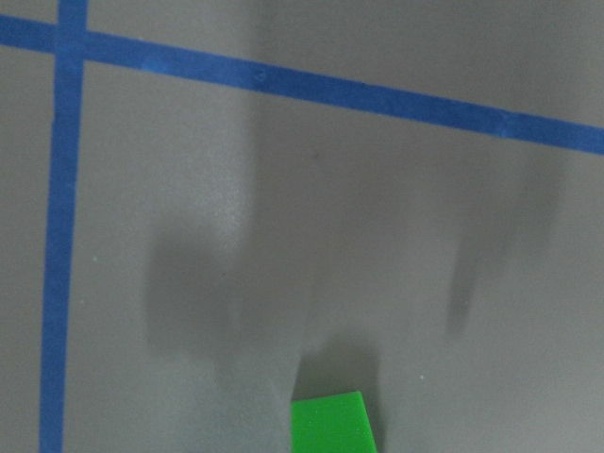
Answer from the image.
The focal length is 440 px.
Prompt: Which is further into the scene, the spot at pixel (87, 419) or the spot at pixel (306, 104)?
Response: spot at pixel (87, 419)

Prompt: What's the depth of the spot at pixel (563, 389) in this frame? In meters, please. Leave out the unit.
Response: 0.202

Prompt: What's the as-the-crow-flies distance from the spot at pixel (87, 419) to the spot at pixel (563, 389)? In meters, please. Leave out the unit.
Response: 0.216

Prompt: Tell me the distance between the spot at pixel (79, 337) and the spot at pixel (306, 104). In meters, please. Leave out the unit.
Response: 0.133

